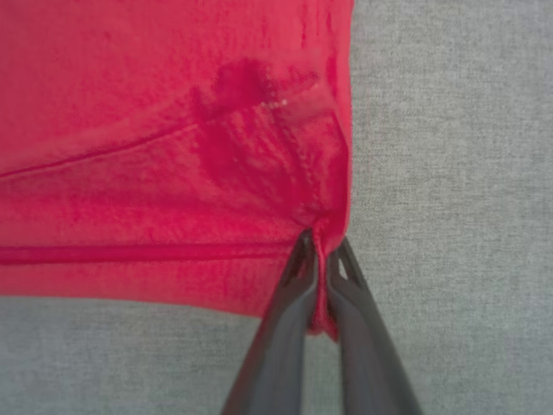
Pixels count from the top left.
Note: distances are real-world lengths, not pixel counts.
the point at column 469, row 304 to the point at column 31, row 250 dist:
169 millimeters
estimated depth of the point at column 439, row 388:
118 millimeters
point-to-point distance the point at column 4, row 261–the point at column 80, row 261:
27 millimeters
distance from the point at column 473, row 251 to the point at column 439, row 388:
58 millimeters
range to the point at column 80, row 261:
119 millimeters
